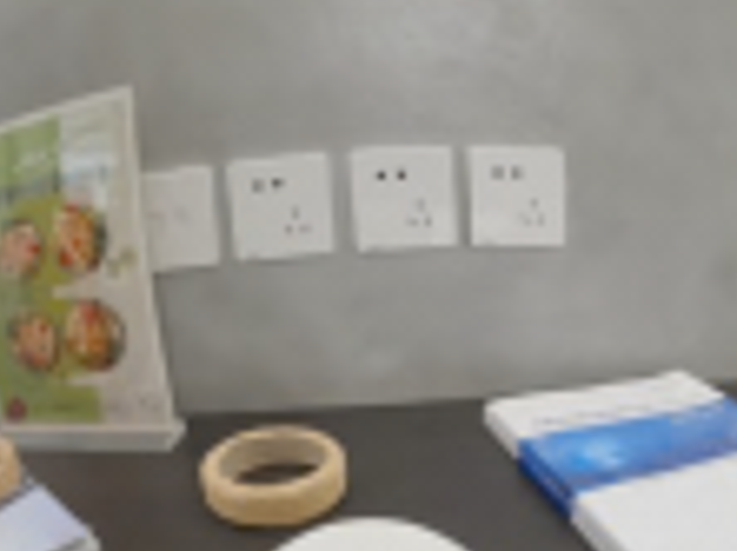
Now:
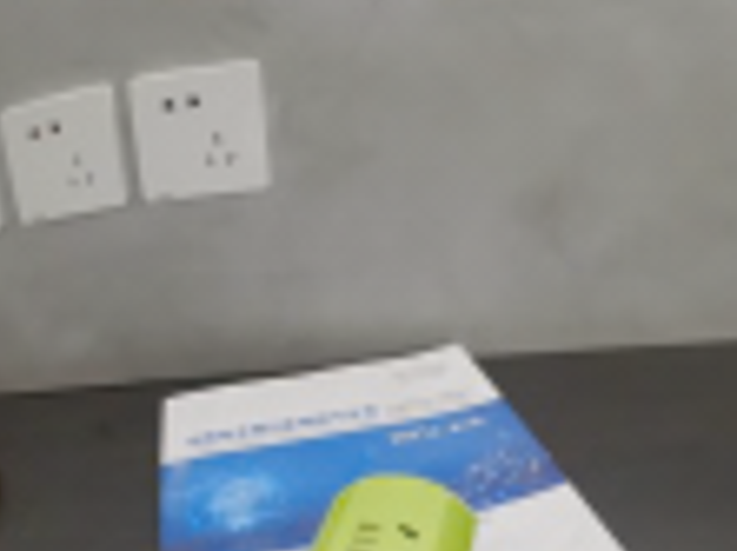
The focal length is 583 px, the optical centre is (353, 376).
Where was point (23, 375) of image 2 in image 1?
[318, 391]
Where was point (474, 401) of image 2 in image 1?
[712, 398]
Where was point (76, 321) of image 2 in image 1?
[388, 343]
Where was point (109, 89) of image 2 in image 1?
[448, 151]
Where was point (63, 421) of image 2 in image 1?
[374, 426]
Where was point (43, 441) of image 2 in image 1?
[365, 438]
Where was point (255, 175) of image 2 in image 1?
[556, 235]
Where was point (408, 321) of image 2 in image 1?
[645, 355]
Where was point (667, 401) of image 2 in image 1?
out of view
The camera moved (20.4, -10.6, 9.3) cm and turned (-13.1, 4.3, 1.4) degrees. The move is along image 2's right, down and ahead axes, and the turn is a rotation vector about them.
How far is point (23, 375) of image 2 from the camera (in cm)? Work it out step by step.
In image 1: (318, 391)
Lens distortion: too large to triangulate
Depth by eye ≈ 43.3 cm
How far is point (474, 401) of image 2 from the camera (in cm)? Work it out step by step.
In image 1: (712, 398)
Lens distortion: too large to triangulate
Depth by eye ≈ 36.6 cm
